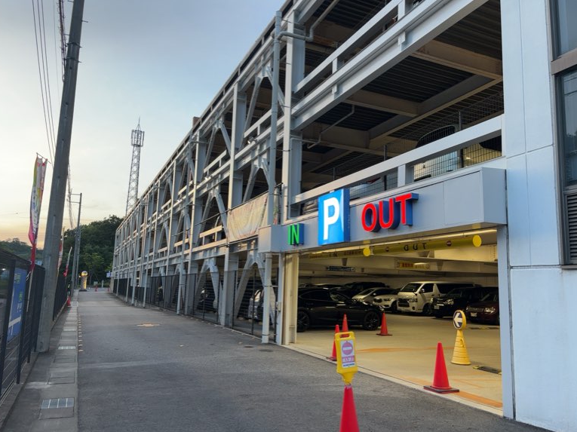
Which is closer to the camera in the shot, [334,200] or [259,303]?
[334,200]

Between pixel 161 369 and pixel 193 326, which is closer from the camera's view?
pixel 161 369

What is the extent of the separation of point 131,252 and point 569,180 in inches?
2175

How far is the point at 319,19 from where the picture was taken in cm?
1362

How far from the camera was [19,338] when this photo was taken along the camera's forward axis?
7.50 meters

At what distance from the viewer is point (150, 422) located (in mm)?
5955

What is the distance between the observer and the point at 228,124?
82.7 feet

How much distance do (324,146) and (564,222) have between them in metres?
13.9

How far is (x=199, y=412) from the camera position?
6.38 m

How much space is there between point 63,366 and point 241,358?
369cm

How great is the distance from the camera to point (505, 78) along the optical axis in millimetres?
6812

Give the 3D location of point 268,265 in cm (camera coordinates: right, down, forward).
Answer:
(-62, 149, 1439)

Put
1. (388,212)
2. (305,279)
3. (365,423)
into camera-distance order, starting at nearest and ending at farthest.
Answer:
(365,423) < (388,212) < (305,279)

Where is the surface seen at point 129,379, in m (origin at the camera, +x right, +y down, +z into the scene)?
(-2.83, 2.91, 8.47)

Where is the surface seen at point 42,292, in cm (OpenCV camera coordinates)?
(-622, 193, 1205)

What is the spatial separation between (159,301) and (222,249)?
14344 mm

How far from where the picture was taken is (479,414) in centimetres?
645

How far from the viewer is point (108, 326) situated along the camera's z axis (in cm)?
1788

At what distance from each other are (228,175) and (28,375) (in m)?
13.5

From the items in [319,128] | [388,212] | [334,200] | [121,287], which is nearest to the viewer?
[388,212]

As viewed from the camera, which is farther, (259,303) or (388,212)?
(259,303)

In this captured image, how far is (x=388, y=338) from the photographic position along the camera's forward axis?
15153mm

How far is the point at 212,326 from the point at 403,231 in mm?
12186
